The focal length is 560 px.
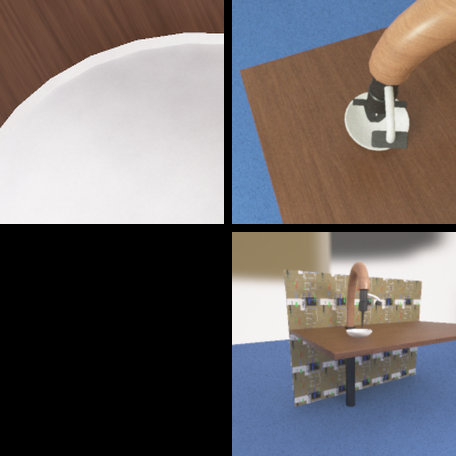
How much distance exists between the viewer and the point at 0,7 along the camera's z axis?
0.207 meters

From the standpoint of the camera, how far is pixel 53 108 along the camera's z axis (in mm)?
185

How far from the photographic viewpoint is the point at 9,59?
0.698 feet

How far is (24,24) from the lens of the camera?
0.680 feet

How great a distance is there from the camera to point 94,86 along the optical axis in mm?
184

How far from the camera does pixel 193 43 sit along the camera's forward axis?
156 millimetres
